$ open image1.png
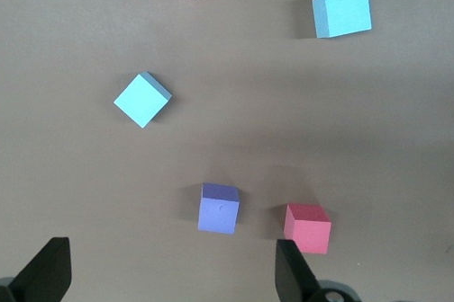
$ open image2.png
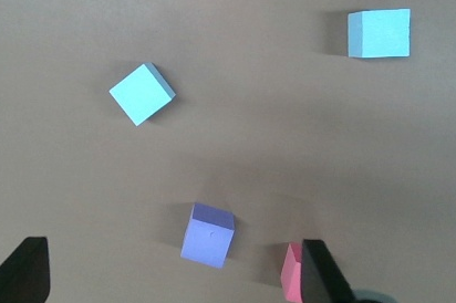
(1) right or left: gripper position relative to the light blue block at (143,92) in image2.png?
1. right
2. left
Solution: 1.
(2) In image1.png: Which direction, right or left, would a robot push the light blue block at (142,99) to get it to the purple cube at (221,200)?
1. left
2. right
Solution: 2.
